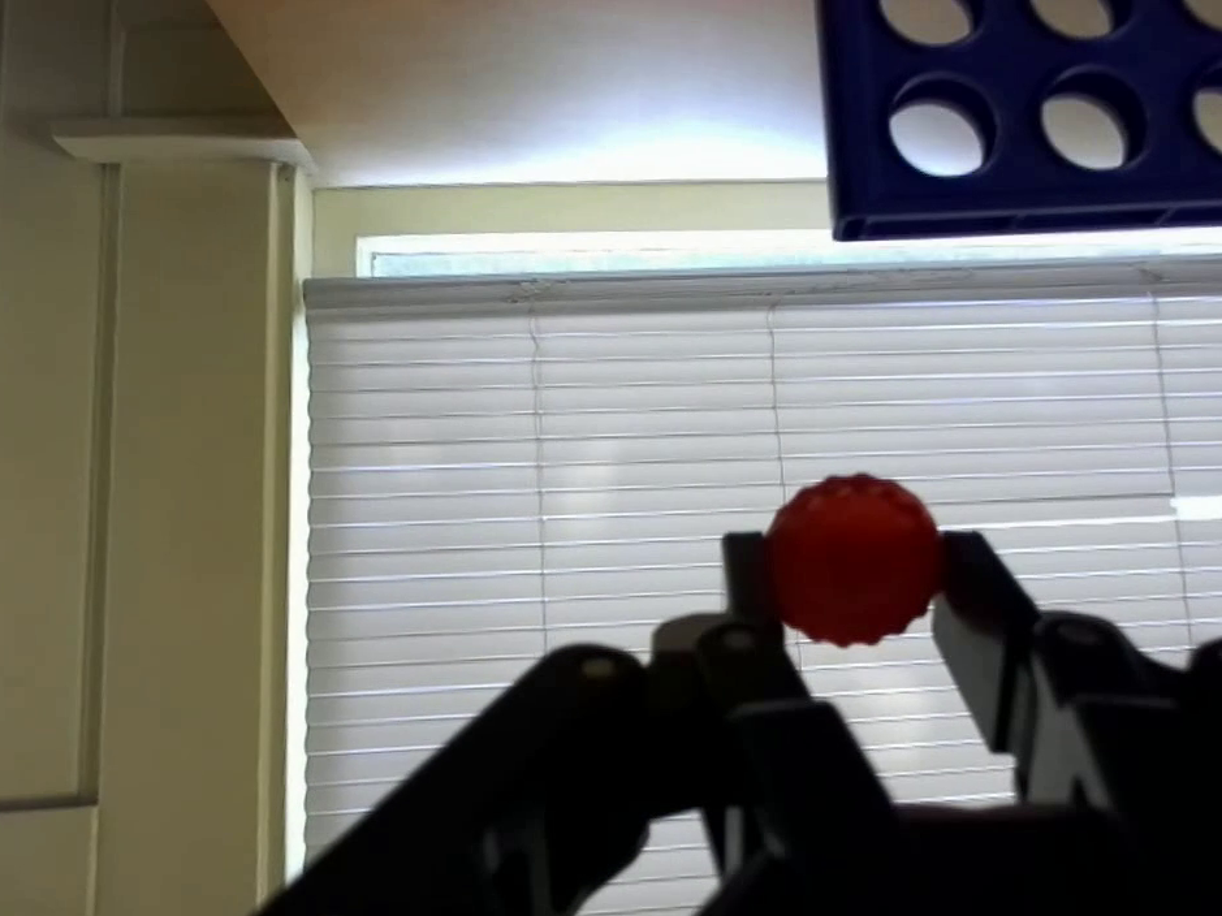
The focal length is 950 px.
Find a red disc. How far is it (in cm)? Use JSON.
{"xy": [851, 535], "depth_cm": 16.0}
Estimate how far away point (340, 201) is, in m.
0.792
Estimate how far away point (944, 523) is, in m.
0.774
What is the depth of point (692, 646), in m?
0.129
